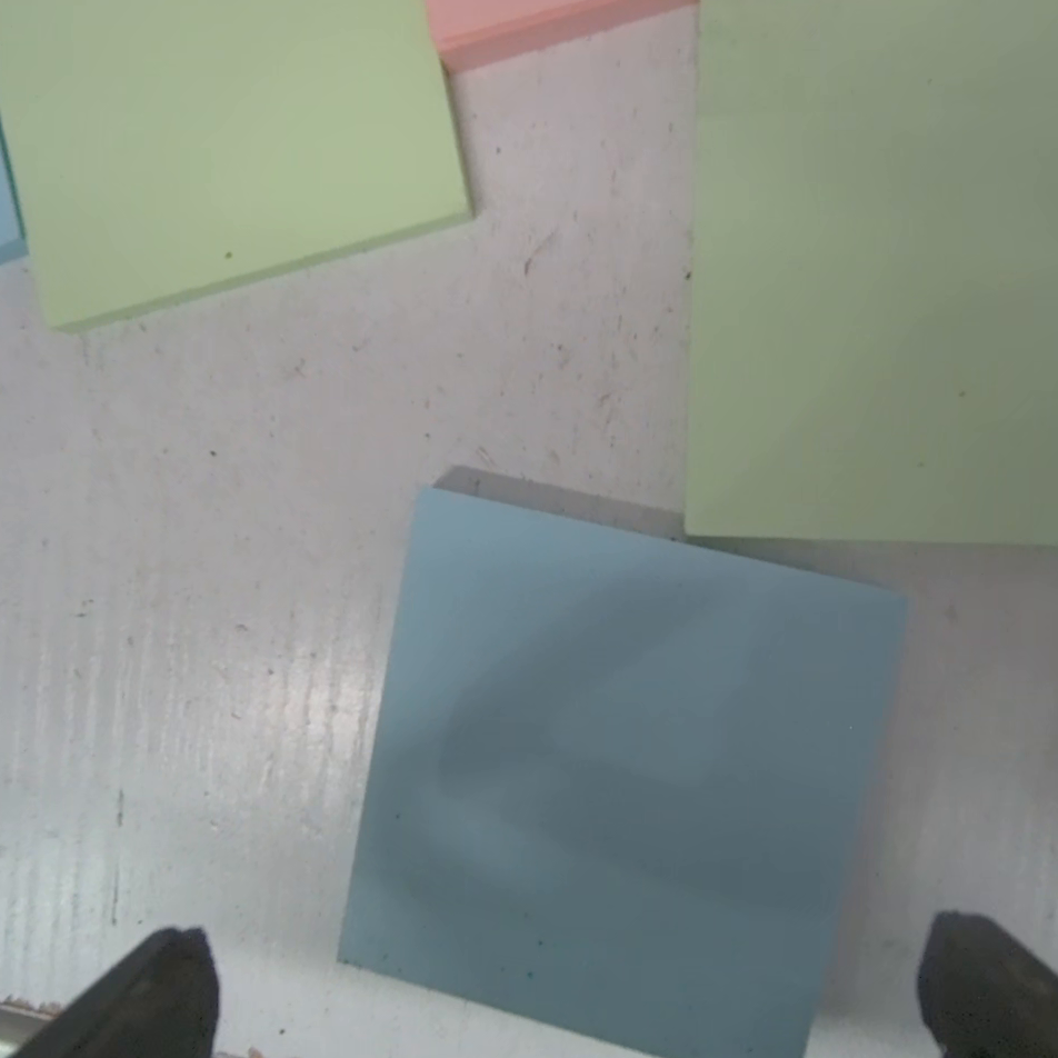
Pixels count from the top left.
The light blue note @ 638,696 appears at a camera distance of 11.4 cm.
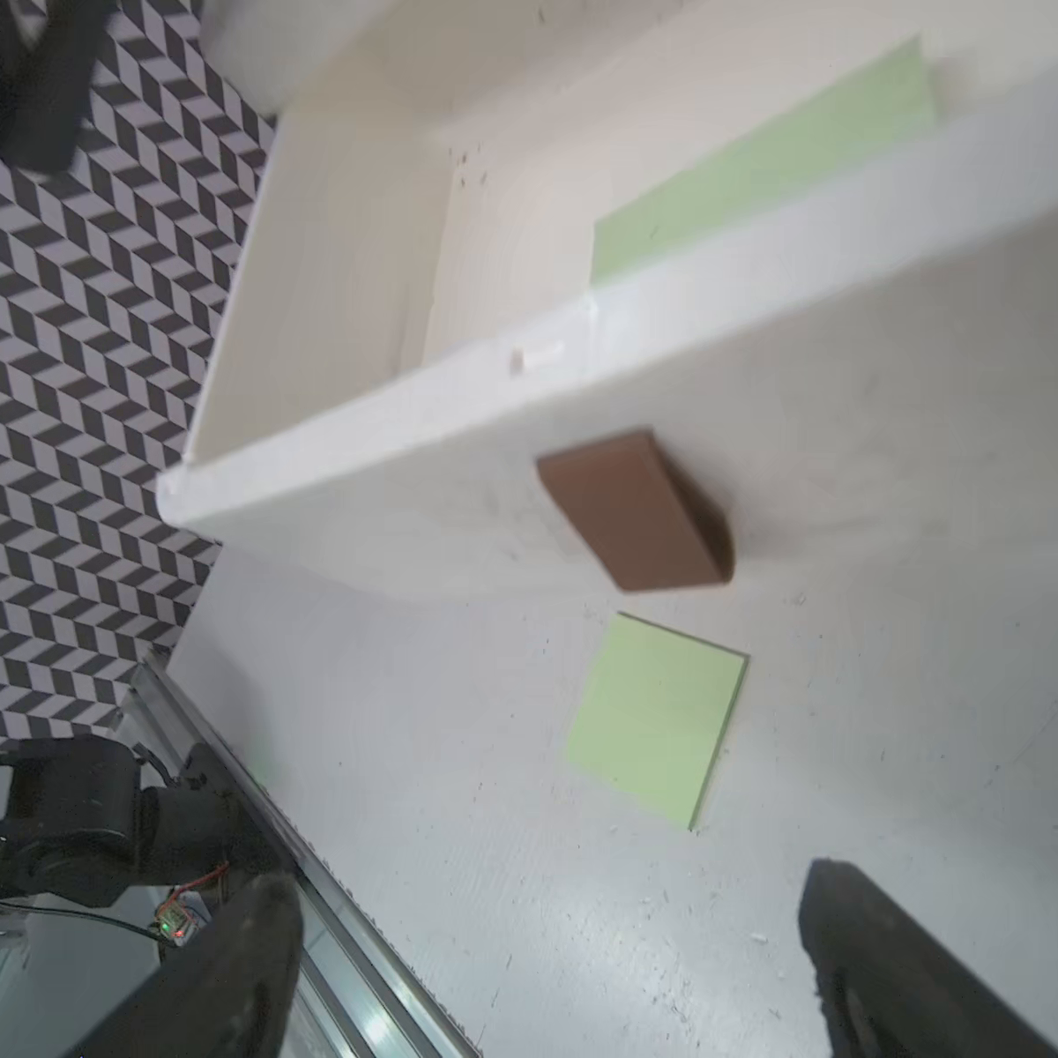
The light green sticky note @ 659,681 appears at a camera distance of 28.5 cm.
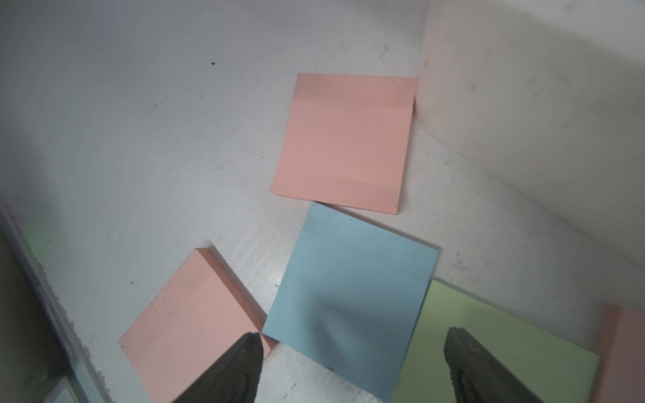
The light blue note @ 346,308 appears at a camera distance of 12.6 cm.
